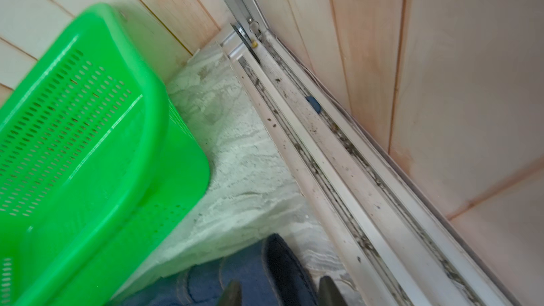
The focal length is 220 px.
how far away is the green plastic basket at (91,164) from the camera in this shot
31.9 cm
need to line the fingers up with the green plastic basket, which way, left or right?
Left
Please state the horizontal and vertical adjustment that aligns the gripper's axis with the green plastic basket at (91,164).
Left 26.1 cm / down 5.9 cm
